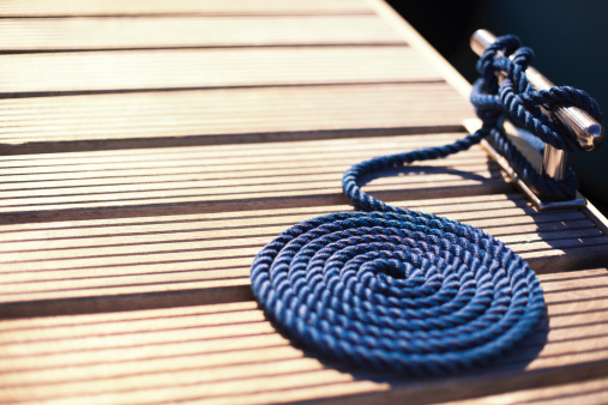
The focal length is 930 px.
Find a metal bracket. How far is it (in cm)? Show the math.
Location: (551, 155)
Edges: (486, 30), (582, 205)
Apparent size = √((582 - 486)² + (205 - 30)²) = 200 px
Real size ≈ 18.2 cm
Distance = focal length × real size / apparent size = 930 × 18.2 / 200 = 84.6 cm
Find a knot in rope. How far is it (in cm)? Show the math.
Location: (524, 95)
Edges: (477, 62), (583, 149)
Apparent size = √((583 - 477)² + (149 - 62)²) = 137 px
Real size ≈ 13.6 cm
Distance = focal length × real size / apparent size = 930 × 13.6 / 137 = 92.3 cm
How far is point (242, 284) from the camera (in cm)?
80.6
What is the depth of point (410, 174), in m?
0.992
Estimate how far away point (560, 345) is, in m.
0.759
